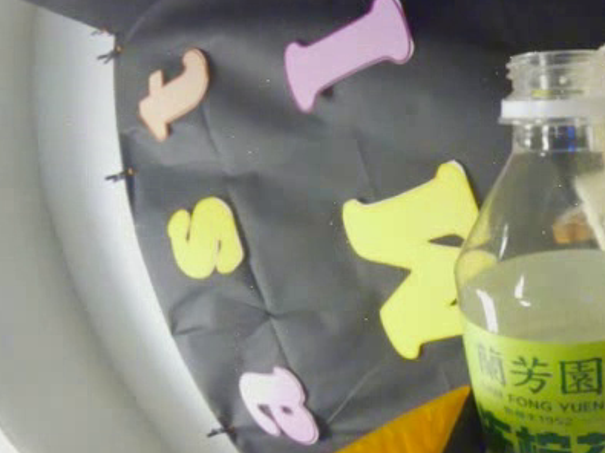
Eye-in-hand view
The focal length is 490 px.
Can you tell how far the spot at pixel (388, 368) is from the camera? (Unit: inches)
Close to 38.9 inches.
What's the 3D distance the spot at pixel (256, 421) to the bottle seen at (572, 345)? (Unit: inches)
Estimated: 53.0 inches.
Of the spot at pixel (256, 421) and the spot at pixel (523, 265), which has the smaller depth?
The spot at pixel (523, 265), I think.
What is the Euclidean distance between the spot at pixel (398, 268) and the spot at pixel (403, 20)? (Unit: inches)
~20.6 inches
